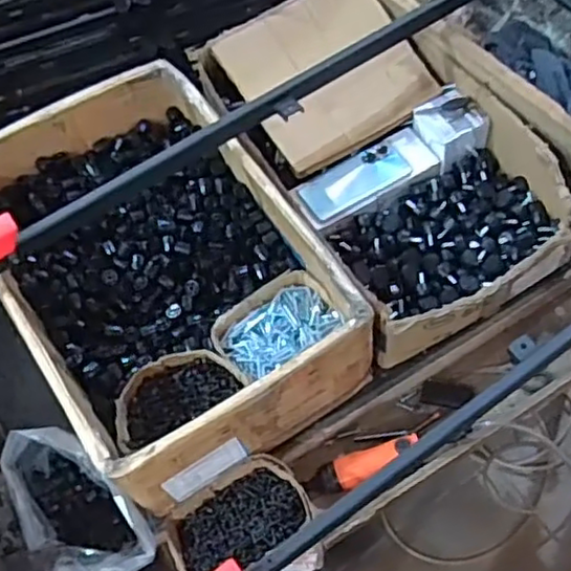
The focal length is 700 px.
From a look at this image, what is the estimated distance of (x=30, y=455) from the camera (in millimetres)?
908

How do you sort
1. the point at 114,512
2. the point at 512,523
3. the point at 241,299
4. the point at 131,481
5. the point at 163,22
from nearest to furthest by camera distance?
the point at 131,481
the point at 114,512
the point at 241,299
the point at 512,523
the point at 163,22

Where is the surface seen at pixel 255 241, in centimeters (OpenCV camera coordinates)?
(-3.9, -5.8, 99.7)

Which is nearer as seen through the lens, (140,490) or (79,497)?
(140,490)

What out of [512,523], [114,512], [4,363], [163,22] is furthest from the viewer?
[163,22]

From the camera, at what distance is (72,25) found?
66.67 inches

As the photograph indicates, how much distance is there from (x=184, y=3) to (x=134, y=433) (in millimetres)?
1142

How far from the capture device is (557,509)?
141.8 cm

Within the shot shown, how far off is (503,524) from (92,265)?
3.237ft

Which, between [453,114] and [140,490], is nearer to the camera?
[140,490]

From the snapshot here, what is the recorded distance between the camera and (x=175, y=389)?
0.907m

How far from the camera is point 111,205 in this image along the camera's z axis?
3.398 feet

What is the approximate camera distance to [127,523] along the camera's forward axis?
0.842 m

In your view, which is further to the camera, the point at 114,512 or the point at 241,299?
the point at 241,299

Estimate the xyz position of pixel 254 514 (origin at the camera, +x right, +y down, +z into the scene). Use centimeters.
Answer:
(-3.7, 28.2, 84.5)

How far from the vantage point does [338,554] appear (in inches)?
56.98

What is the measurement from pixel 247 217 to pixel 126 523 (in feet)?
1.430

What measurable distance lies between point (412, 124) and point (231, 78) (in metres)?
0.283

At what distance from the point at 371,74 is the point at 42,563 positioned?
0.797 metres

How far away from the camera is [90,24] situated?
170.1 cm

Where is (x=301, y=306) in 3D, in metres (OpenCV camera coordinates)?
(0.023, 0.031, 0.946)

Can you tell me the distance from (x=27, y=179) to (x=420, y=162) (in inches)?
22.00

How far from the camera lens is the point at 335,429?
94.4 cm
